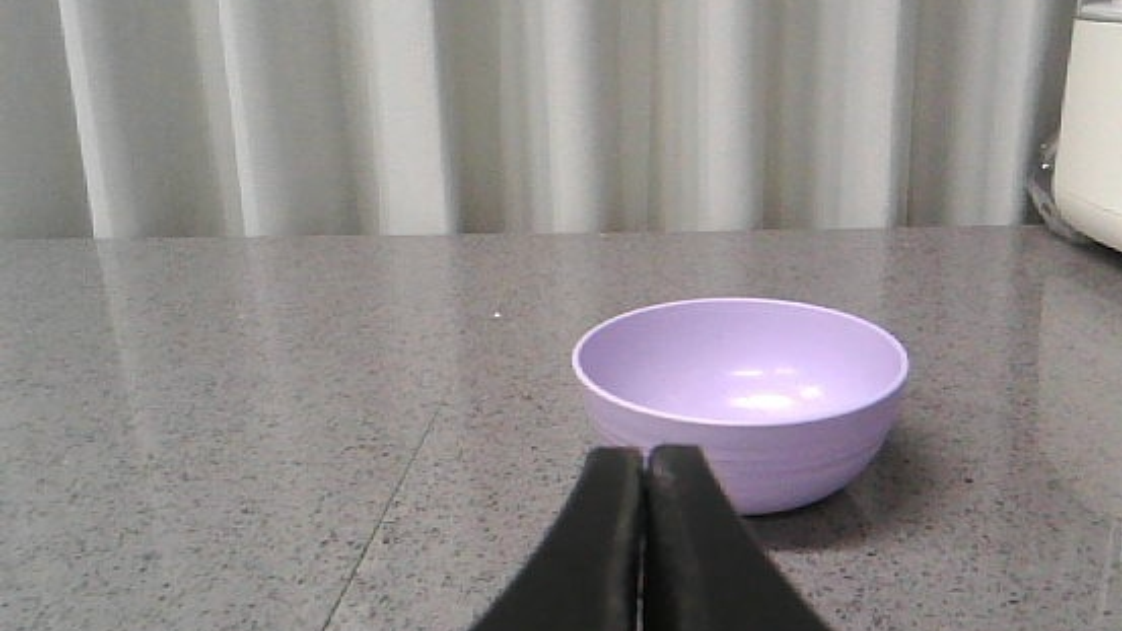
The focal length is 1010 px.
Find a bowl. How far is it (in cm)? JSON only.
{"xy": [782, 386], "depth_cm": 45.2}
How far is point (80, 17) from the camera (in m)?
0.793
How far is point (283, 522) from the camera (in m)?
0.403
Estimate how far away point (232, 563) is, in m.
0.377
